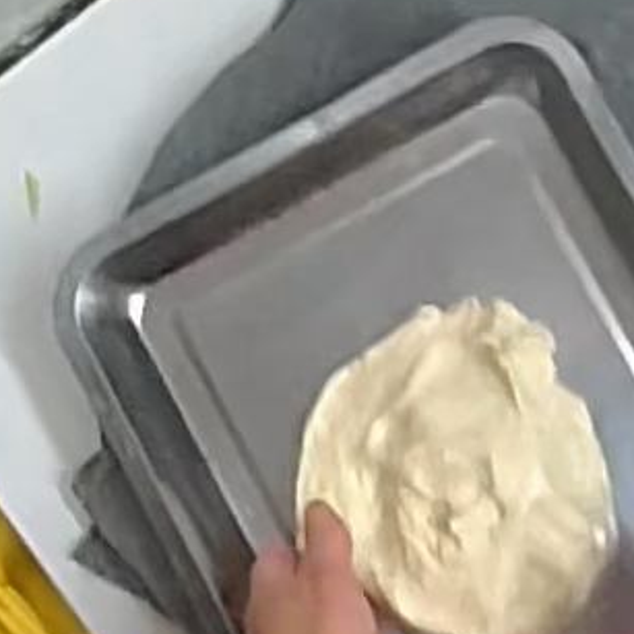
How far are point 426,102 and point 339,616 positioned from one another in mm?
273

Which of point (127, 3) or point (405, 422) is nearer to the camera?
point (405, 422)

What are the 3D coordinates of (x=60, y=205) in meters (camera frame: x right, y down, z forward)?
(-0.147, -0.065, 0.784)

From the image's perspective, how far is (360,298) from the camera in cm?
69.2

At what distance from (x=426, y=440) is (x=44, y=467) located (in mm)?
258

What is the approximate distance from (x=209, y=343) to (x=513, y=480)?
18.0 centimetres

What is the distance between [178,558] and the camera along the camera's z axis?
0.673 meters

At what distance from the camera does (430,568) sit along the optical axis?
0.613m

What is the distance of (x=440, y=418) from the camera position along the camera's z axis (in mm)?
628

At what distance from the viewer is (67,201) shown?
0.784m

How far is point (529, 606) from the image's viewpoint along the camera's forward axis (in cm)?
60.4

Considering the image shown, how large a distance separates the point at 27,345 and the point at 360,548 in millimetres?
261

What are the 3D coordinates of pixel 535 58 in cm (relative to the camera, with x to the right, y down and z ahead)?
(10.9, -12.9, 65.2)

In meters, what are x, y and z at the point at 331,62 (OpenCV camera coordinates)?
(0.008, -0.131, 0.685)

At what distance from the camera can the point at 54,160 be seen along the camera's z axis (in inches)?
30.74

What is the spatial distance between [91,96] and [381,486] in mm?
296

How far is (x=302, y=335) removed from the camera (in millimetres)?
693

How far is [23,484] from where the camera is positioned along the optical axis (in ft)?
2.559

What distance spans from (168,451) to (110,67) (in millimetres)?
235

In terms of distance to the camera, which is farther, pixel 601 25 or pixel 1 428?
pixel 1 428
